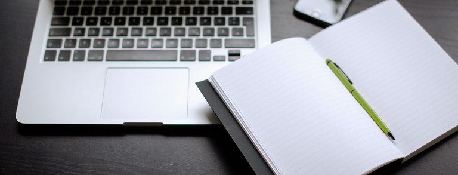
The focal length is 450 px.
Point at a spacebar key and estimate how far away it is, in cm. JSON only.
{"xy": [141, 55], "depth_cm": 57.5}
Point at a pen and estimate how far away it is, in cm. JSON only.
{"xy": [358, 97], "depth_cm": 52.9}
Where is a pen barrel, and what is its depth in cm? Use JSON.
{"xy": [370, 111], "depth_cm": 52.0}
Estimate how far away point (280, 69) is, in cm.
52.0
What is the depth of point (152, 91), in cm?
55.5
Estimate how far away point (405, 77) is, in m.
0.540
